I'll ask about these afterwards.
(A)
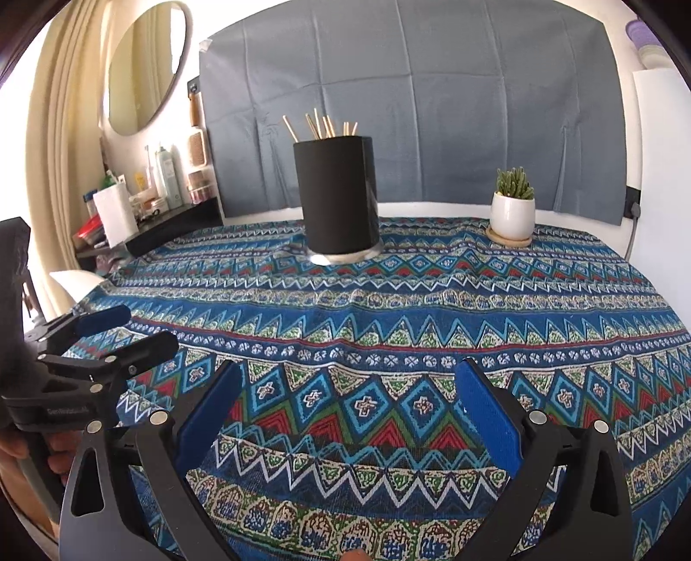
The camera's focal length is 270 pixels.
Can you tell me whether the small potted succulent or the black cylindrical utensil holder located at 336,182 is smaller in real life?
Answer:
small potted succulent
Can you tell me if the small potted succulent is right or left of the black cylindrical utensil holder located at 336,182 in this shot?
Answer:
right
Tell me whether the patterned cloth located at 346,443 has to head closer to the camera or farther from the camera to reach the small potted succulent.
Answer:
farther
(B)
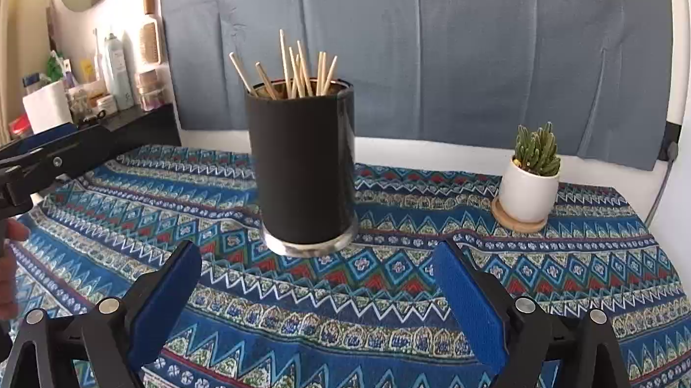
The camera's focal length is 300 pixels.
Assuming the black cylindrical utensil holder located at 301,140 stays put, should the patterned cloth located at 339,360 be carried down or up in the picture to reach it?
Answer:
up
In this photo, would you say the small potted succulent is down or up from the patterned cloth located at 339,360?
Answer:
up
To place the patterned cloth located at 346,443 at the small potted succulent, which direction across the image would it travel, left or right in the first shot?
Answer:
right
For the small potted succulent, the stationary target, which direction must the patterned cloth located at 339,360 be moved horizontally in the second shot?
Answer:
right
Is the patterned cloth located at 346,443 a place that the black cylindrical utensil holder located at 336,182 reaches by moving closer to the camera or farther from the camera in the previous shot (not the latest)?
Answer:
closer
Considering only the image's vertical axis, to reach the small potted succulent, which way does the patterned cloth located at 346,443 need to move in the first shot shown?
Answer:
up
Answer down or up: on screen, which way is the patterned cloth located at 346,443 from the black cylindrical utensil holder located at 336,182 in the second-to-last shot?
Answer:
down
